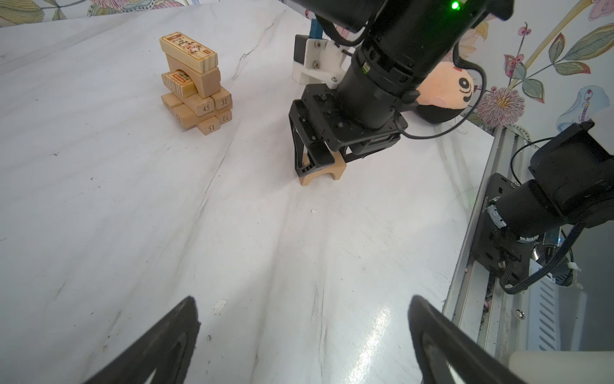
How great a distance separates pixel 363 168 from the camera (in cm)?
33.4

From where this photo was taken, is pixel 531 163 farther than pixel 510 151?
No

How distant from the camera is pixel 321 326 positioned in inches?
8.08

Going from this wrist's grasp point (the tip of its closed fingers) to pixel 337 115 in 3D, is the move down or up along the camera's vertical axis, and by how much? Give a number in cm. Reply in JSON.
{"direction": "up", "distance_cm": 11.1}

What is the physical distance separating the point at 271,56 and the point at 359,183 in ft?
1.078

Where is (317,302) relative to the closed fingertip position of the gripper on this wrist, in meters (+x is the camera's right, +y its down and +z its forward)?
(0.014, 0.058, 0.122)

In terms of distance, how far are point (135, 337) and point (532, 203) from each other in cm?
45.3

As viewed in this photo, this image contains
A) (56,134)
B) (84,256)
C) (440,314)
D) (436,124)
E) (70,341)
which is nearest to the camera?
(440,314)

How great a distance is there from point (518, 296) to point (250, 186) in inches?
14.17

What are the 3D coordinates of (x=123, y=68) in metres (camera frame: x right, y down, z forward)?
(-0.284, -0.173, 0.339)

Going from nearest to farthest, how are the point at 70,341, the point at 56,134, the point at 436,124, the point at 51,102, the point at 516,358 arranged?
the point at 70,341, the point at 516,358, the point at 56,134, the point at 51,102, the point at 436,124

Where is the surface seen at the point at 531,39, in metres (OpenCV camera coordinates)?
(0.453, -0.272, 0.427)

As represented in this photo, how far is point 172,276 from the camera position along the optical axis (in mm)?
201

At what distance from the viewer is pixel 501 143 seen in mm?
471

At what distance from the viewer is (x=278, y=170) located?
0.296 meters

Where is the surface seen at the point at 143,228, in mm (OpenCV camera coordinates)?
(-162, 40, 218)

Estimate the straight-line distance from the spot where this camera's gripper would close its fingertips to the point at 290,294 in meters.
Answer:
0.131

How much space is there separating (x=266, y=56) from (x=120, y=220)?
1.265ft

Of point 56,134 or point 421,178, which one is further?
point 421,178

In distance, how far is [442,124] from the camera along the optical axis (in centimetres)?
45.8

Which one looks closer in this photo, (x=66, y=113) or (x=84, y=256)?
(x=84, y=256)

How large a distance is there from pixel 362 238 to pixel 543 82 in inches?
20.83

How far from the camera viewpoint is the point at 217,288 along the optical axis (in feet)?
0.668

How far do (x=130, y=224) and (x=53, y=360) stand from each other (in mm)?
102

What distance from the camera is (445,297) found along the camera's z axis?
0.249m

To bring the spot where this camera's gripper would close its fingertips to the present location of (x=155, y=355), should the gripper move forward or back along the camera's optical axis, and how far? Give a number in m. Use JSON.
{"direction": "back", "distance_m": 0.025}

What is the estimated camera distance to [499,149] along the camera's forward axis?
0.455m
